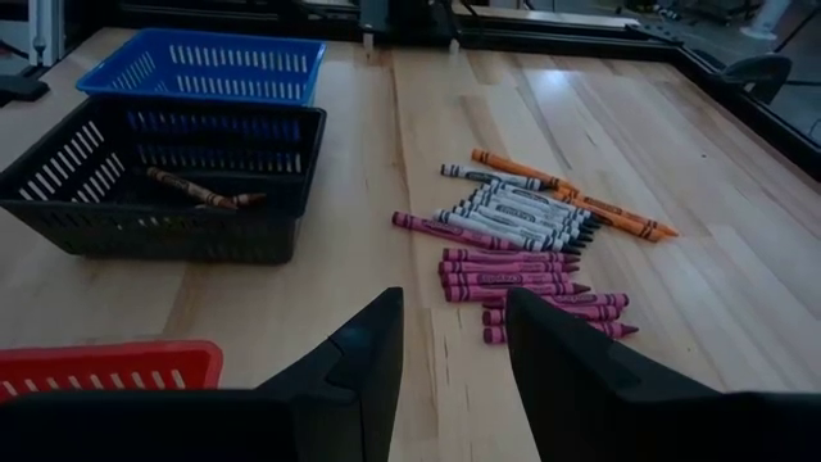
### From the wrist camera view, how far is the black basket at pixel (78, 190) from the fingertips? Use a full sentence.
From the fingertips, the distance to the black basket at pixel (78, 190) comes to 260 millimeters.

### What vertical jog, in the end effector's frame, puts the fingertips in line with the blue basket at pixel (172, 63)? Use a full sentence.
The up/down move of the end effector in its own frame that lines it up with the blue basket at pixel (172, 63) is 67 millimeters up.

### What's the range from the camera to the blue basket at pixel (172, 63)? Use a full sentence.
The camera sees the blue basket at pixel (172, 63) at a depth of 361 millimeters.

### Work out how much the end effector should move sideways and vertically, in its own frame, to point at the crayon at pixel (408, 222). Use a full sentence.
The in-plane displacement from the gripper axis to the crayon at pixel (408, 222) amounts to 15 millimeters to the left and 38 millimeters down.

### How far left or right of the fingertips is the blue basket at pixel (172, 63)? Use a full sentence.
The lateral shift required before the jaws line up with the blue basket at pixel (172, 63) is 223 millimeters to the left.

